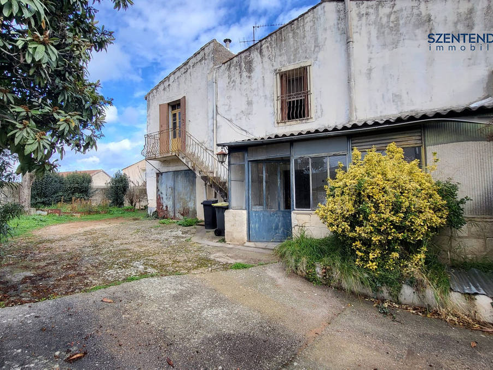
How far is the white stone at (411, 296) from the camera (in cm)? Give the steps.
Edges: (398, 299), (421, 299)
True size ≈ 30.0 cm
Apparent size = 421 − 398 = 23 px
Focal length ≈ 260 px
Distance = focal length × true size / apparent size = 260 × 30.0 / 23 = 339.1 cm
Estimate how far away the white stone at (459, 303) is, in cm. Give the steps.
Edges: (448, 298), (473, 308)
True size ≈ 31.0 cm
Apparent size = √((473 − 448)² + (308 − 298)²) = 27 px
Distance = focal length × true size / apparent size = 260 × 31.0 / 27 = 298.5 cm
